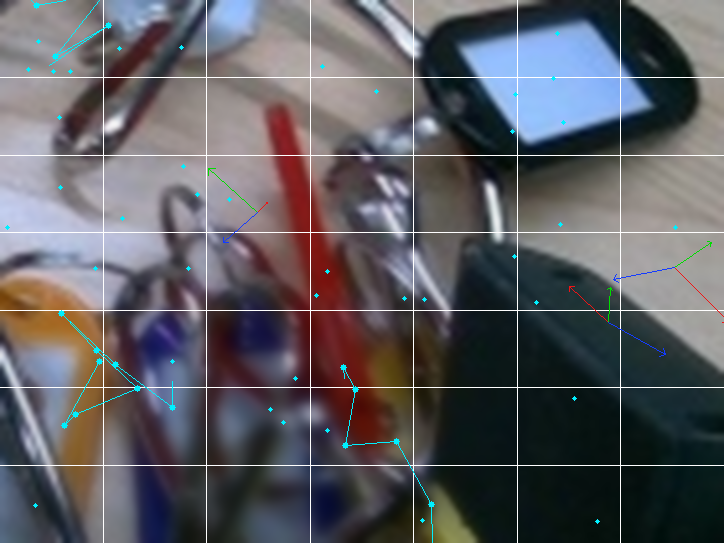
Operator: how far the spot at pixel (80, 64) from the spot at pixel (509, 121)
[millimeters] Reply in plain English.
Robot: Looks like 55 mm.
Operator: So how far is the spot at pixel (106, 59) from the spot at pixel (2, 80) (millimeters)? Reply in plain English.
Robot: Somewhere around 14 mm.
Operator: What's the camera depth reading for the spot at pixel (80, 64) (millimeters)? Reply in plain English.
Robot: 146 mm, roughly.
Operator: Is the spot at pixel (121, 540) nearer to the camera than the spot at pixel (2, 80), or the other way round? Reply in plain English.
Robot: The spot at pixel (121, 540) is nearer.
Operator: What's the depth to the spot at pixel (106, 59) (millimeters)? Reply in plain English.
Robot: Its depth is about 142 mm.
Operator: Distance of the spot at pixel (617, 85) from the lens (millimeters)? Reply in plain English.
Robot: 151 mm.
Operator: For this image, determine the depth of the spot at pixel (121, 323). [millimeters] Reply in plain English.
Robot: Depth: 121 mm.
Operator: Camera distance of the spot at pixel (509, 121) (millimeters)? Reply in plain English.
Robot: Somewhere near 135 mm.
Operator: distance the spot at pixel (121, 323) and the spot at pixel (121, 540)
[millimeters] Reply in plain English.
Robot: Approximately 23 mm.
